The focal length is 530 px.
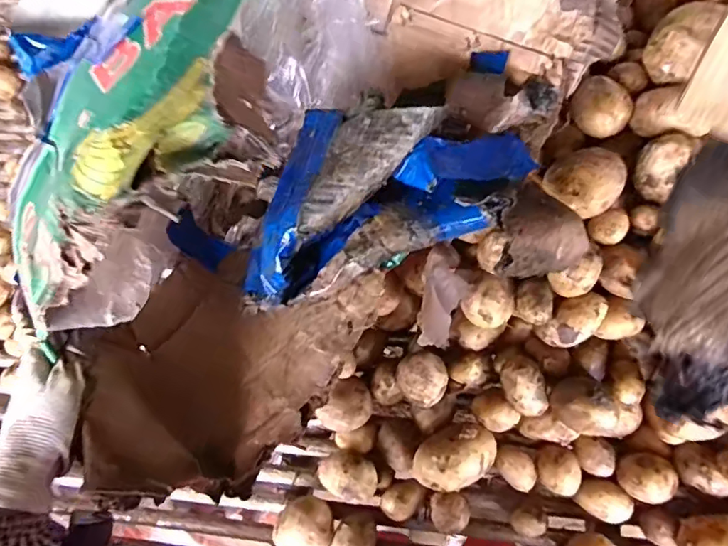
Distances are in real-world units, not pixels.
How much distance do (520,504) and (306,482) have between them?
21.9cm

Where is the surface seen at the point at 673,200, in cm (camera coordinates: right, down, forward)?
(22.1, -5.2, 37.4)

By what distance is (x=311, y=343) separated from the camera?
17.32 inches

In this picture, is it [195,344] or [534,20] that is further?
[195,344]

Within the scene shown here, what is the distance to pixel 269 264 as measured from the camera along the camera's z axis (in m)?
0.423

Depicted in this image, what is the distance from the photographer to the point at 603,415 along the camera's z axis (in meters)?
0.452

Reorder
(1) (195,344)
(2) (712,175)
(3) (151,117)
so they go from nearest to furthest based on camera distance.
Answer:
(3) (151,117) → (2) (712,175) → (1) (195,344)

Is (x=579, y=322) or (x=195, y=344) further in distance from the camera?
(x=195, y=344)

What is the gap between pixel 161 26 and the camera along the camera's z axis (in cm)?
33.9

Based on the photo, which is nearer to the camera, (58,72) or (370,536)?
(58,72)

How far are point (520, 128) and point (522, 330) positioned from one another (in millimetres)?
199

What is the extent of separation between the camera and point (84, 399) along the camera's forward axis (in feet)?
1.313

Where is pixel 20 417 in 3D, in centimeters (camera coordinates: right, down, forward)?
(-24.5, 10.3, 38.5)

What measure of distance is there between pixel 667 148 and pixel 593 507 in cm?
33.8

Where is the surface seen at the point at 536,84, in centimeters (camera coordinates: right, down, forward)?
(14.4, -15.7, 43.9)

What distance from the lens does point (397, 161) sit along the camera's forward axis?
0.393 m

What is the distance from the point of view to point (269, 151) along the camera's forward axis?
324 millimetres

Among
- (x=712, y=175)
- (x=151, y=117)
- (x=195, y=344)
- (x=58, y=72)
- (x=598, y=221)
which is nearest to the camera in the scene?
(x=151, y=117)

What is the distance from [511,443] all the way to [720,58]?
1.277ft

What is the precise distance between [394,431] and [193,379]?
0.208m

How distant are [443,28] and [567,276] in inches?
10.02

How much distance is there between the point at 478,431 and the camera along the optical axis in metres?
0.498

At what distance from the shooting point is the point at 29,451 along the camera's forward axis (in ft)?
1.201
